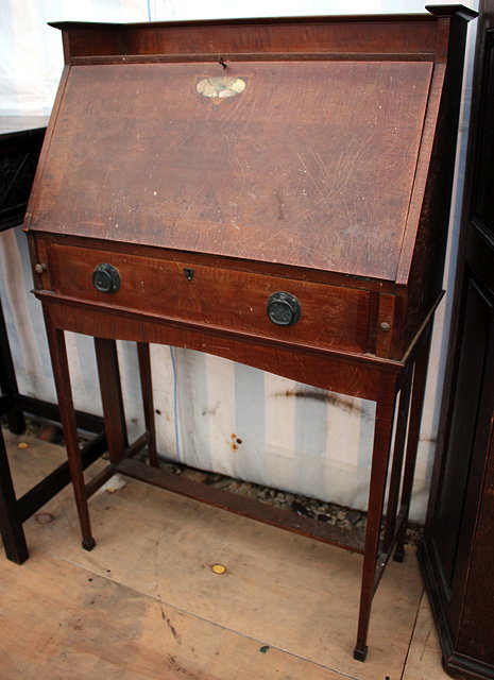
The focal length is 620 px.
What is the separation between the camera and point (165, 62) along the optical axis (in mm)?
1619

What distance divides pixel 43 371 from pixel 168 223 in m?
1.64

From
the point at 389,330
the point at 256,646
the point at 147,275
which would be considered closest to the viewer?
the point at 389,330

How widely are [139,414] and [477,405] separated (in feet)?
5.03

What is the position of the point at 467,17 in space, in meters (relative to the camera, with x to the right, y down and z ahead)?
(0.51, -0.75, 1.44)

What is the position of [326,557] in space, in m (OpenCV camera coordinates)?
(0.28, 0.77, 2.20)

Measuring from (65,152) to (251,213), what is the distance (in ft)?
1.97

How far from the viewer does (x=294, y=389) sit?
2.30 meters

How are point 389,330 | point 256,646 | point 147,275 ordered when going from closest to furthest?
point 389,330 → point 147,275 → point 256,646

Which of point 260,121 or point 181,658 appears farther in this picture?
point 181,658

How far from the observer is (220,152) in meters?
1.50

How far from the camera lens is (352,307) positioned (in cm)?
135

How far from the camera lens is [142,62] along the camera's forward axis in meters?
1.64

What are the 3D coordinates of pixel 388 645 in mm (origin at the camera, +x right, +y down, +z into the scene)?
(424, 917, 1868)

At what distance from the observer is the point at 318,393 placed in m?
2.26

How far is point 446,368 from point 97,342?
122cm

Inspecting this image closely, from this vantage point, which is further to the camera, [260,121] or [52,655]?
[52,655]

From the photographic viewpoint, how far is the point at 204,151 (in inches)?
59.7

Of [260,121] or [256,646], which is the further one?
[256,646]

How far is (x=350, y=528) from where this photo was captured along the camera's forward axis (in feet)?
7.58

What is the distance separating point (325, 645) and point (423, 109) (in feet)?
4.96

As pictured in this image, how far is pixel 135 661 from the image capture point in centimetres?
182

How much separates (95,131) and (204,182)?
0.39 m
